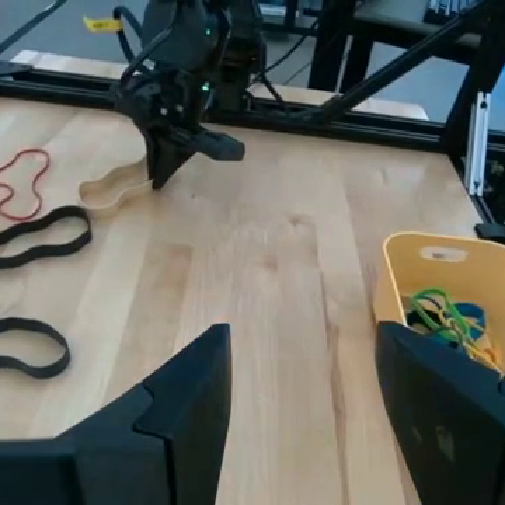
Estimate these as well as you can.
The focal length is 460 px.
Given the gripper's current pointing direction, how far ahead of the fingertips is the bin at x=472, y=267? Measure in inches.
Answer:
12.8 in
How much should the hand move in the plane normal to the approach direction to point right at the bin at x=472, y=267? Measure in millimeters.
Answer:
Right: 201 mm, down: 108 mm
